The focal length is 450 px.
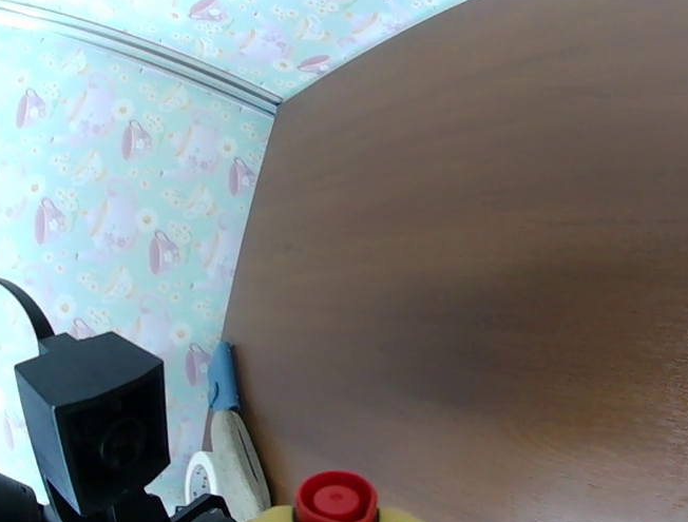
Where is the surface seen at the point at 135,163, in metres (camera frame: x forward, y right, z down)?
(0.630, -0.326, -0.157)

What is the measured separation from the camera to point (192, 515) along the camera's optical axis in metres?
0.155

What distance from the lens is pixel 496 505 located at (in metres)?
0.241

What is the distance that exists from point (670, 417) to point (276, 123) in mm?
670

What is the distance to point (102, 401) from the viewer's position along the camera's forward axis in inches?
3.93

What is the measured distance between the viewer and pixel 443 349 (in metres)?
0.318

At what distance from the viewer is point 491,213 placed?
1.041 feet

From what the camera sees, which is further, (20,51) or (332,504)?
(20,51)

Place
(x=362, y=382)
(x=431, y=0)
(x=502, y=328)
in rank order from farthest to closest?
(x=431, y=0)
(x=362, y=382)
(x=502, y=328)

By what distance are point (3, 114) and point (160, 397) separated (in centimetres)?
65.3

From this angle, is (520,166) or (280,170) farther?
(280,170)

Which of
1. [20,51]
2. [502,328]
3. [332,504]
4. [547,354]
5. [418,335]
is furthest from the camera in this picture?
[20,51]

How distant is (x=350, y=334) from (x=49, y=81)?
1.982 ft

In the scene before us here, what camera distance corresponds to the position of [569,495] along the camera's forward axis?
205 mm

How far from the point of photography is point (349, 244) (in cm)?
44.8

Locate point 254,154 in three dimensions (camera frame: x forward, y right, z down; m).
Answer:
(0.753, -0.155, -0.187)

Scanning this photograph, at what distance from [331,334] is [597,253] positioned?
0.266m

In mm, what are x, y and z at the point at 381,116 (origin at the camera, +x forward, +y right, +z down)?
(469, 40, -159)

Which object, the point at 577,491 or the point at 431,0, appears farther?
the point at 431,0

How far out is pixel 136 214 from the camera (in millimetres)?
633

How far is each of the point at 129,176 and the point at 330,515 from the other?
0.668 m

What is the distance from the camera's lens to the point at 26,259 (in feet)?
1.717

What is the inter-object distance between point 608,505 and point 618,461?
1.04 inches
